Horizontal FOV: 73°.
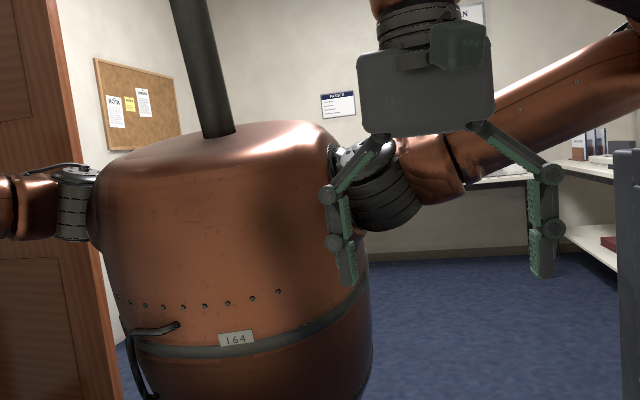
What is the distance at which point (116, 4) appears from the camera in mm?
3074

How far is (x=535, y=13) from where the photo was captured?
353.4 cm

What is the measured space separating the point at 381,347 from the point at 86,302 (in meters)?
1.534

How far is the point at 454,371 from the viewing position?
6.631ft

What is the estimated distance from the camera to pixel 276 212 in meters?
0.529

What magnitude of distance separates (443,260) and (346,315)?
3.467m

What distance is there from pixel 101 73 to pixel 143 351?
274.3 cm

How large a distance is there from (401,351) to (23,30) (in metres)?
2.088

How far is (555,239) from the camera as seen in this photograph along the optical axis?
317 mm

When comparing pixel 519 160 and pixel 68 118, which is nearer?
pixel 519 160

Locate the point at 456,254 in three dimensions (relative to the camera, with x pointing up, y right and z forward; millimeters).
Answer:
(-494, 1237, 3927)

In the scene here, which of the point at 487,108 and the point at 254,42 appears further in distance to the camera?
the point at 254,42

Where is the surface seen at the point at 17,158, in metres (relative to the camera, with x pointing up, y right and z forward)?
(0.128, -0.935, 1.339)

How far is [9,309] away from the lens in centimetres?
142.9

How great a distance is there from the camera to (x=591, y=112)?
465 millimetres

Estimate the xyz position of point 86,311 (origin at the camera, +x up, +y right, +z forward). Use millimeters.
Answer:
(-346, -725, 1346)

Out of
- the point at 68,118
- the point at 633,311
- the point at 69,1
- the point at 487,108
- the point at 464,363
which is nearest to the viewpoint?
the point at 633,311

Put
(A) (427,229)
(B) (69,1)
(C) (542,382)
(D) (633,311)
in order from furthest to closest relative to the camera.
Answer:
(A) (427,229), (B) (69,1), (C) (542,382), (D) (633,311)

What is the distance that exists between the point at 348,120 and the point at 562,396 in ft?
9.262

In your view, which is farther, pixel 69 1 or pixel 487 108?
pixel 69 1

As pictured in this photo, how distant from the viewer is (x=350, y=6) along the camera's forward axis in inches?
152.44

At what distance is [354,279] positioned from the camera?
14.20 inches

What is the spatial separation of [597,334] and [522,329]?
34.9cm
